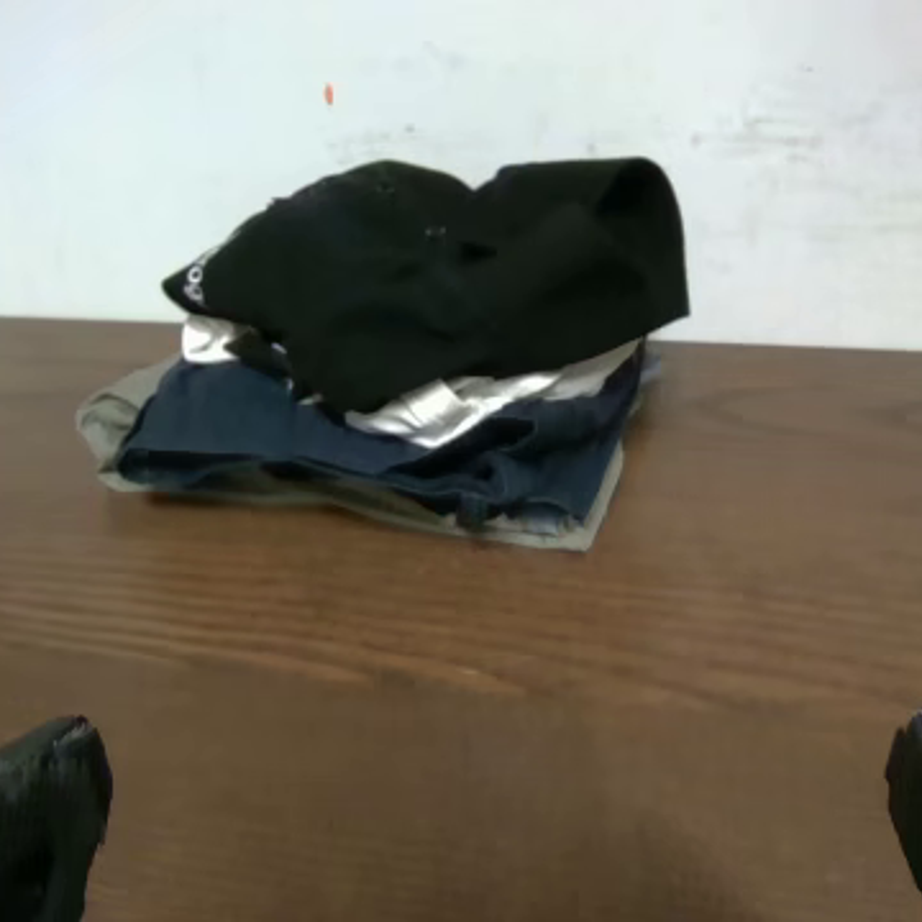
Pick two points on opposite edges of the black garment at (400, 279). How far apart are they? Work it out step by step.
True size ≈ 23.6 cm
Edges: (229, 319), (679, 216)
Size in the image = √((679 - 229)² + (319 - 216)²) = 462 px
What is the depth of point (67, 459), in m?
0.477
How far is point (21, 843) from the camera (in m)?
0.079
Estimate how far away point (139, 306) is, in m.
0.653
